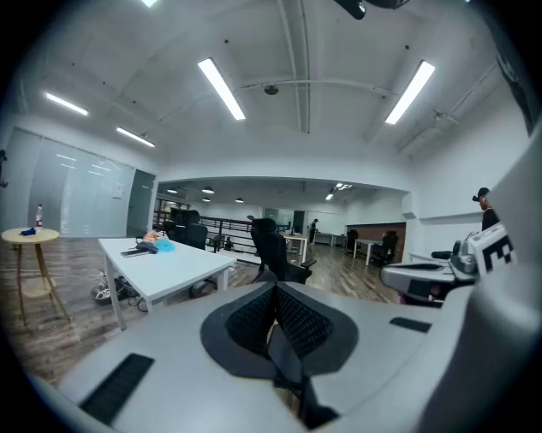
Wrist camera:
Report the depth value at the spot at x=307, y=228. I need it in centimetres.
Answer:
Approximately 554.2 cm.
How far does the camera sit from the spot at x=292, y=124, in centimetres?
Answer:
Approximately 289.6 cm.
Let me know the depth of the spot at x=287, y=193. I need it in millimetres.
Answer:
Approximately 5624 mm.
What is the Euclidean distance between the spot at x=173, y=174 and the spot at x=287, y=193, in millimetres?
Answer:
Approximately 4605 mm.
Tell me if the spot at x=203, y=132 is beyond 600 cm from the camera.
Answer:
No.
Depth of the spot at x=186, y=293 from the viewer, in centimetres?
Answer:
Approximately 139.3 cm.
